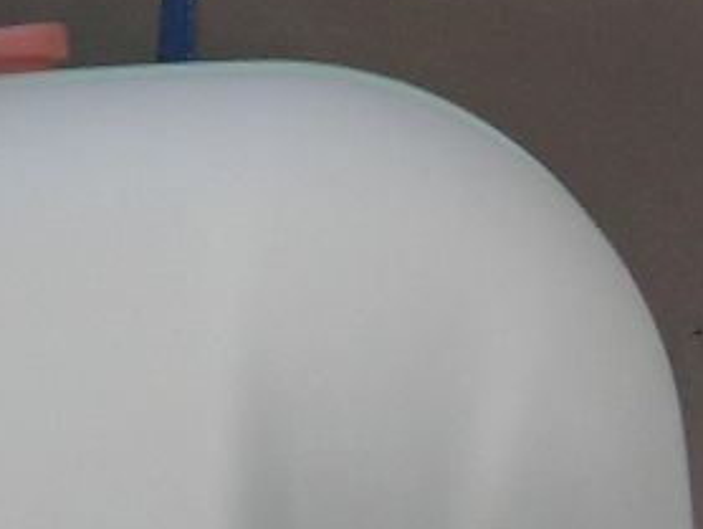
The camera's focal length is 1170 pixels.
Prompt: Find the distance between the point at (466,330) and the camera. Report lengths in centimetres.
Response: 14.8

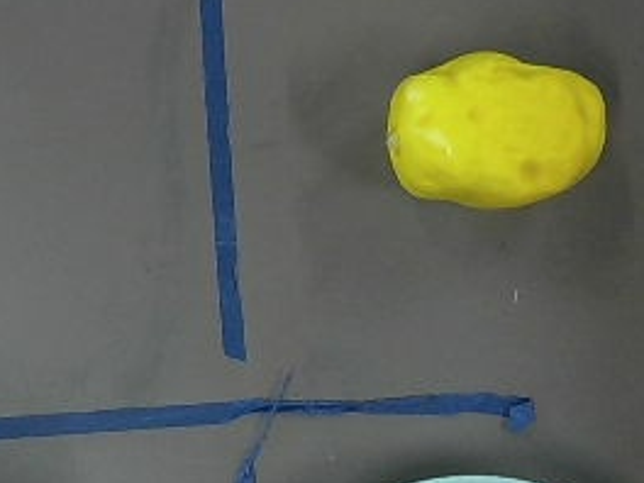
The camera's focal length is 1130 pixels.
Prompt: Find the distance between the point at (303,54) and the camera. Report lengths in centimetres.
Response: 52.4

